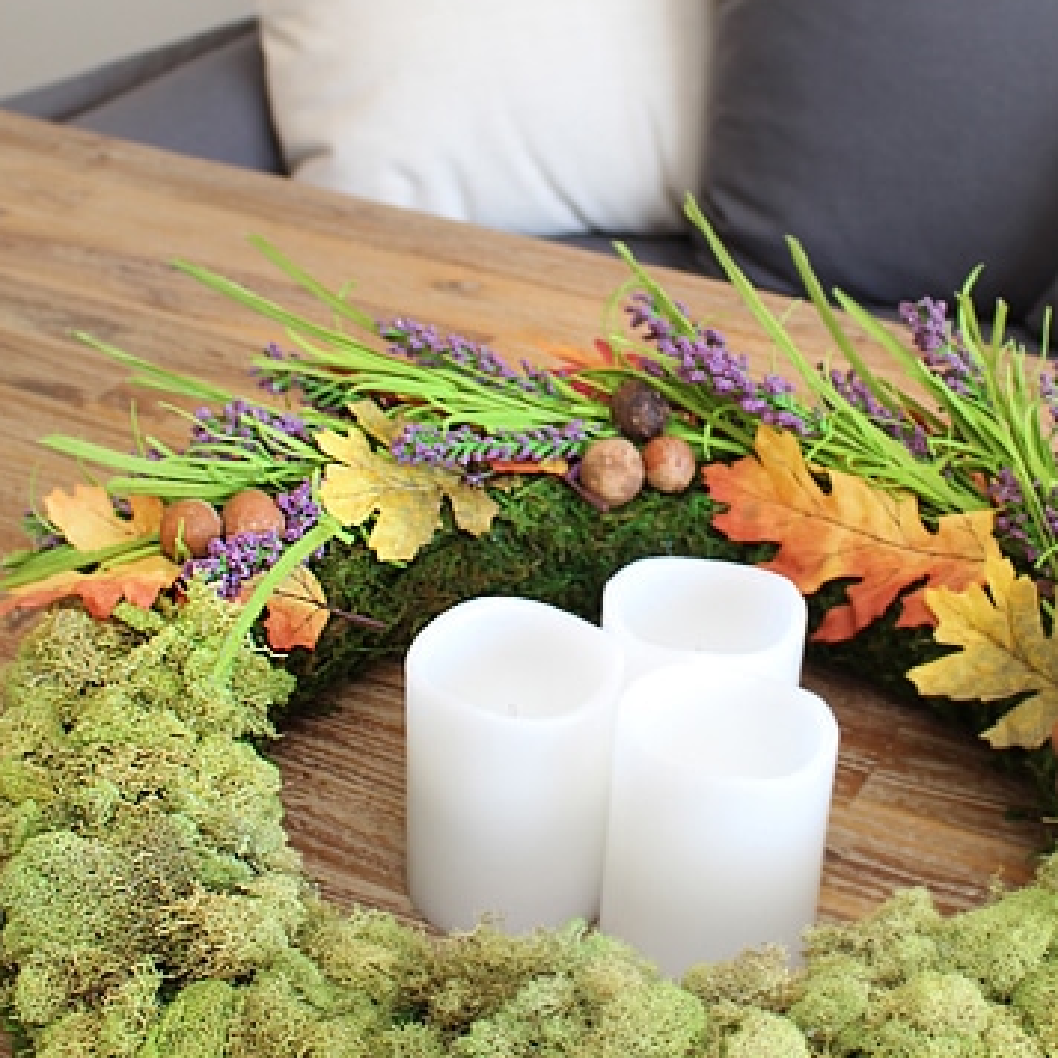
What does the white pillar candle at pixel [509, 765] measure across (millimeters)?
80 millimeters
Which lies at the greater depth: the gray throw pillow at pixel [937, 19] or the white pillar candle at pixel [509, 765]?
the gray throw pillow
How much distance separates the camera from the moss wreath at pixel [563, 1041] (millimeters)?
1210 millimeters
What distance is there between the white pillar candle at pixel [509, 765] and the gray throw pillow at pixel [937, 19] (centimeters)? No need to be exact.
133 centimeters
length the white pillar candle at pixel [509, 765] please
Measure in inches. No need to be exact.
5 inches
